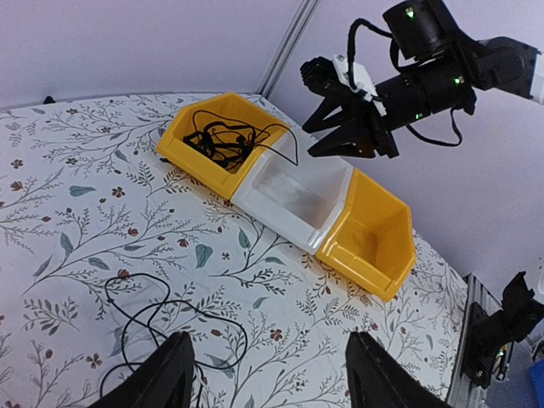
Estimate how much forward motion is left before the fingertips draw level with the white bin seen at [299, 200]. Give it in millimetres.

348 mm.

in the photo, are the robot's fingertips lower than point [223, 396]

No.

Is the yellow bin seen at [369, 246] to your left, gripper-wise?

No.

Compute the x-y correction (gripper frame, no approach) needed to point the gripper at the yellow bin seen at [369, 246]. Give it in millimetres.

161 mm right / 173 mm down.

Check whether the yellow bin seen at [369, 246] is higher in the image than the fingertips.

Yes.

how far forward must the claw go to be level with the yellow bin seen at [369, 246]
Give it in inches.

12.3 in.

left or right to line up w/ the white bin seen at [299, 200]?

Right.

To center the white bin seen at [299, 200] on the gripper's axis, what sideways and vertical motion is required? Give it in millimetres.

46 mm right / 108 mm down.

